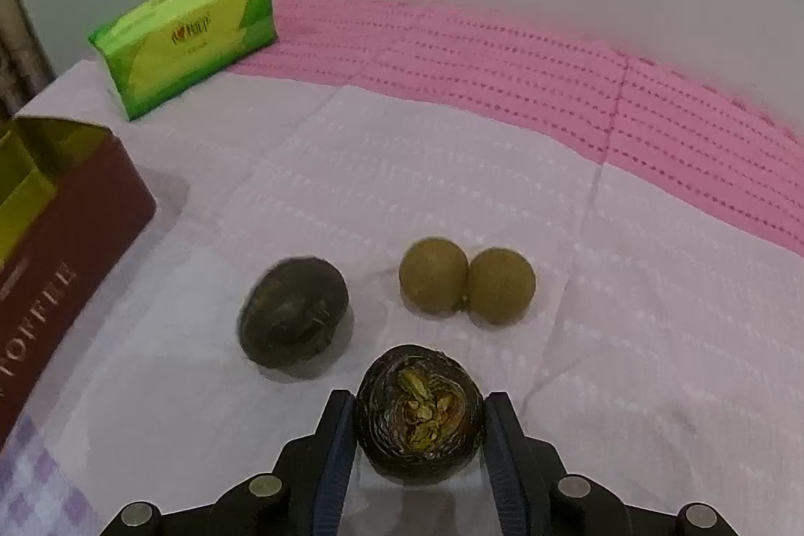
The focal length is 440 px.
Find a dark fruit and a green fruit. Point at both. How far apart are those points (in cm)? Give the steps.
Dark fruit: at (416, 416), depth: about 10.5 cm
Green fruit: at (433, 268), depth: about 14.4 cm
Gap across the image: about 3.8 cm
Depth gap = 14.4 - 10.5 = 3.9 cm
Distance = sqrt(gap across the image^2 + depth gap^2) = sqrt(3.8^2 + 3.9^2) = 5.4 cm
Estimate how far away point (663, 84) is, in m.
0.243
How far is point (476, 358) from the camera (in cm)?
14.6
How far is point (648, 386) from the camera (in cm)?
13.7
